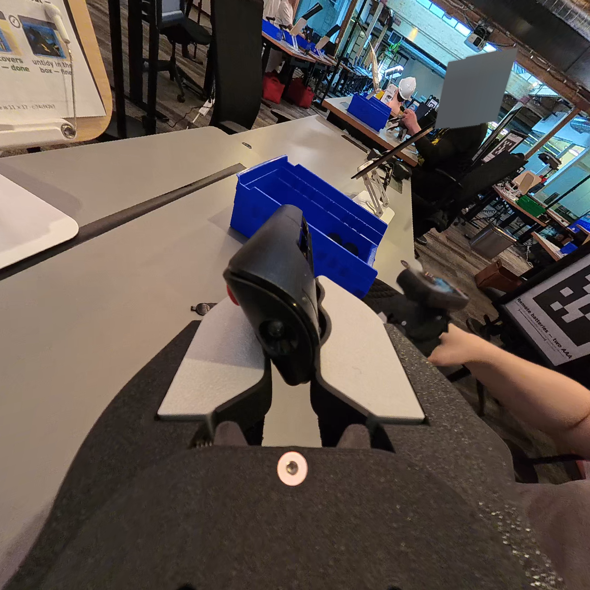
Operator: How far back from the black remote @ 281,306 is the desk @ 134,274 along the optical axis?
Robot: 10.3in.
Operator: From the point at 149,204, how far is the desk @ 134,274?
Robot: 6.2in.
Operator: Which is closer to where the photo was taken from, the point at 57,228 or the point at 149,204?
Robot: The point at 57,228.
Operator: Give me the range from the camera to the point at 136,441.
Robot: 2.2in.
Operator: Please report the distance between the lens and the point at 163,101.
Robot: 91.4in.
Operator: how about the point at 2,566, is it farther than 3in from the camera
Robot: Yes.
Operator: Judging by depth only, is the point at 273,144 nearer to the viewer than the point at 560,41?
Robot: Yes.
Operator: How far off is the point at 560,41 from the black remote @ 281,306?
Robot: 274.9in.
